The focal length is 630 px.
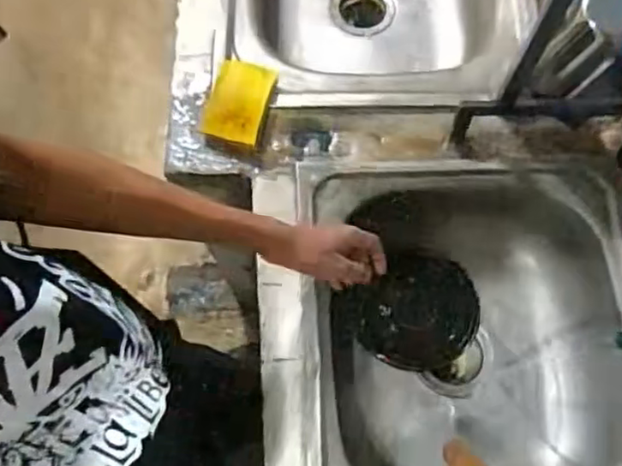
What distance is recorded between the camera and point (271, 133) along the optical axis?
0.820 m

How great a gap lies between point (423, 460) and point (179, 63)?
602 millimetres

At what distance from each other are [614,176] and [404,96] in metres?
0.283

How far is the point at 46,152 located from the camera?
49.0 centimetres

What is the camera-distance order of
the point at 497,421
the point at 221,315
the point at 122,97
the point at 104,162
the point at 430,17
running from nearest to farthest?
the point at 104,162 < the point at 497,421 < the point at 430,17 < the point at 221,315 < the point at 122,97

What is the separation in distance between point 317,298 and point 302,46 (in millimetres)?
527

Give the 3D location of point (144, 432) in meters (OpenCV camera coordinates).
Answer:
(-0.117, 0.140, 0.440)

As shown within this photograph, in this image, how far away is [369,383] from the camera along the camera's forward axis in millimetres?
794

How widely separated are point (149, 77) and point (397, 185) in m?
1.085

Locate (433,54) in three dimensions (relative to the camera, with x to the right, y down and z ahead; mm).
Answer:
(201, -294, 1032)

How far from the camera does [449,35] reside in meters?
1.021

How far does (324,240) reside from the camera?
24.89 inches

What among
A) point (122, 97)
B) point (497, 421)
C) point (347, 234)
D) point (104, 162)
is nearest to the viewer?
point (104, 162)

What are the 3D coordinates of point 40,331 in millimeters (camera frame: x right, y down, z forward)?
(-144, 52, 334)

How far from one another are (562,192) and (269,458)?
1.563 feet

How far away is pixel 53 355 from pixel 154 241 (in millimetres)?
1199

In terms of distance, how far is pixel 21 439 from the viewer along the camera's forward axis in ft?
1.202

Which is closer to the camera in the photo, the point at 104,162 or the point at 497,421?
the point at 104,162

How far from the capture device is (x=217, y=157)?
0.810m

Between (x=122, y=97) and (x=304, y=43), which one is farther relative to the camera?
(x=122, y=97)

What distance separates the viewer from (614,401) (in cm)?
78.2

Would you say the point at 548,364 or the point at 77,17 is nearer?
the point at 548,364

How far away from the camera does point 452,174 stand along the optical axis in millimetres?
780
